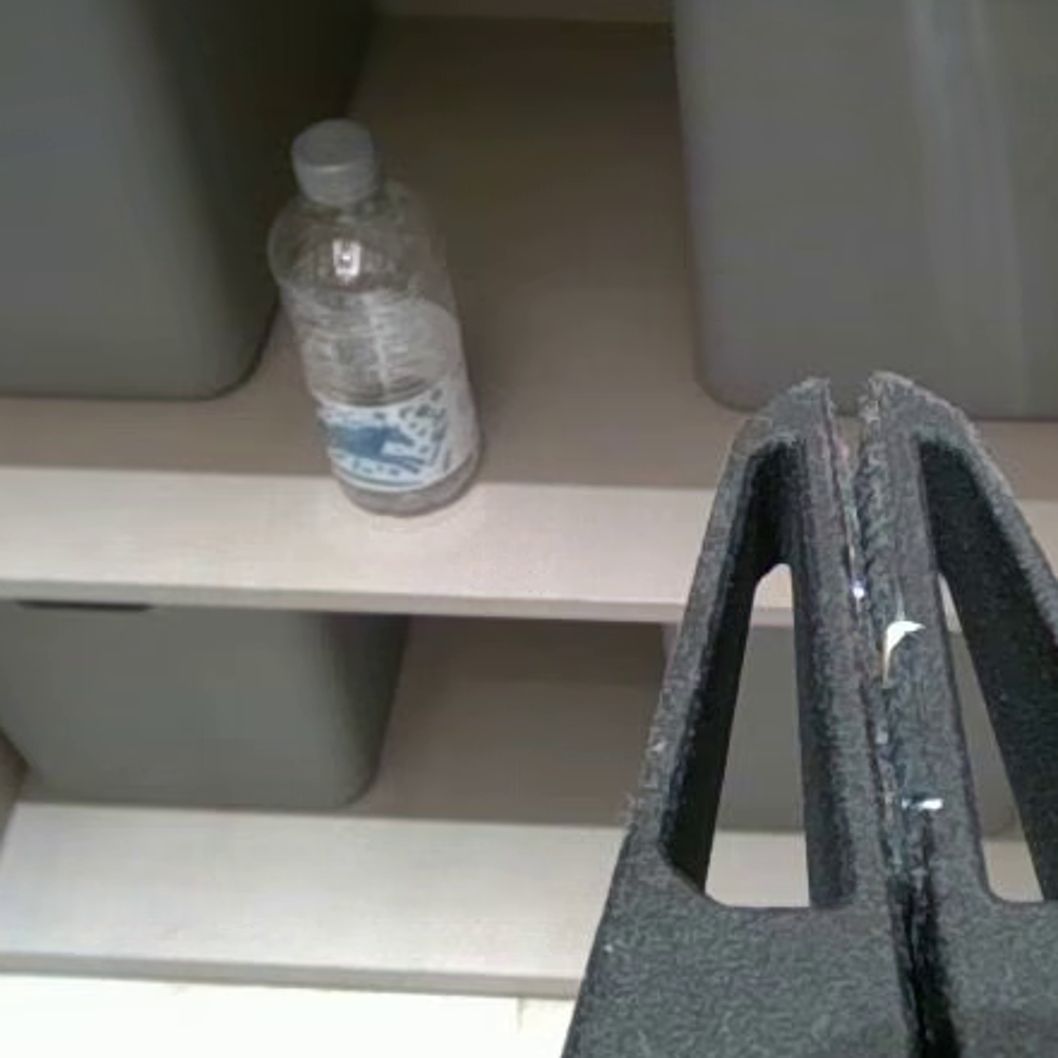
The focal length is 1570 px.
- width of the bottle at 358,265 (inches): 2.6
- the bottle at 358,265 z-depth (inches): 25.0
